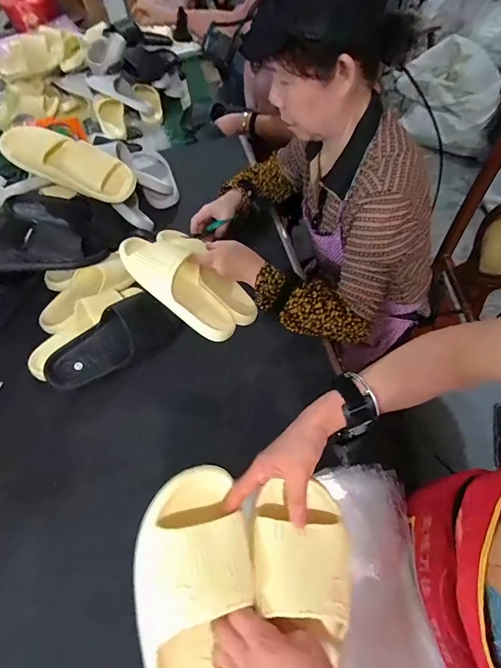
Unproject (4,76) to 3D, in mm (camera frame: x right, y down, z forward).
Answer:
(-928, -975, 1534)

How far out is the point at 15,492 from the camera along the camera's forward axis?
62.4 cm

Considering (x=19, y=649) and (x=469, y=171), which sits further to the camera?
(x=469, y=171)

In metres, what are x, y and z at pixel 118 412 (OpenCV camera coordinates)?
(-0.240, 0.146, 0.700)

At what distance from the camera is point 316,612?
30.9 cm

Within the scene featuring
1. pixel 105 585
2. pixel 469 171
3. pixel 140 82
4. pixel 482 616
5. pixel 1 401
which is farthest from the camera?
pixel 469 171

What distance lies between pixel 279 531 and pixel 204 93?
1668mm

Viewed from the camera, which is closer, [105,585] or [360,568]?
[360,568]

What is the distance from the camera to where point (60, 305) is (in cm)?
79.4

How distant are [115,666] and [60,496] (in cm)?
26.2

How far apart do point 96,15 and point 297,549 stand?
273.8 cm

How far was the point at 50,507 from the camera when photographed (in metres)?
0.627

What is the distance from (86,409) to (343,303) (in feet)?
1.669

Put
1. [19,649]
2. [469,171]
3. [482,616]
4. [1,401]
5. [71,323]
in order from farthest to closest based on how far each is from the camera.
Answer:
[469,171]
[71,323]
[1,401]
[19,649]
[482,616]

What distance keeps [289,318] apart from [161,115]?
125.5 centimetres

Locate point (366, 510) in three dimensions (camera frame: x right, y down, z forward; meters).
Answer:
(0.163, 0.247, 0.496)

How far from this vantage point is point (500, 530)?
0.214 m

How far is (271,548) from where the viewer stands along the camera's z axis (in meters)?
0.340

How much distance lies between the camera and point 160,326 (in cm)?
70.5

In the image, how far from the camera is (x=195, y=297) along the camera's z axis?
0.700 meters

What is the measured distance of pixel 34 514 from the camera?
0.616 m

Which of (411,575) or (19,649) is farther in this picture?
(19,649)

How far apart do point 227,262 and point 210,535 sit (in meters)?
0.488
